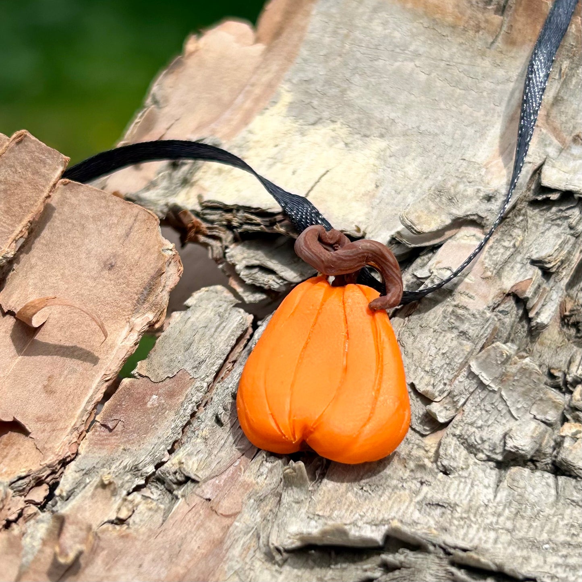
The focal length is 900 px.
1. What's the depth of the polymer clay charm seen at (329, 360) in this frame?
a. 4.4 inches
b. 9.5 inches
a
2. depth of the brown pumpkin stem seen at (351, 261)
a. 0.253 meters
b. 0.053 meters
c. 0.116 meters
c
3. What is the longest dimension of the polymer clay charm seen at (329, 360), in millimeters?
27 millimeters
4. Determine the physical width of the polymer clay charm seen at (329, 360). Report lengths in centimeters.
1.9 centimeters
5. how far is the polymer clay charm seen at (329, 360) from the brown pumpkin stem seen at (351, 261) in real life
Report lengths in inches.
0.5 inches
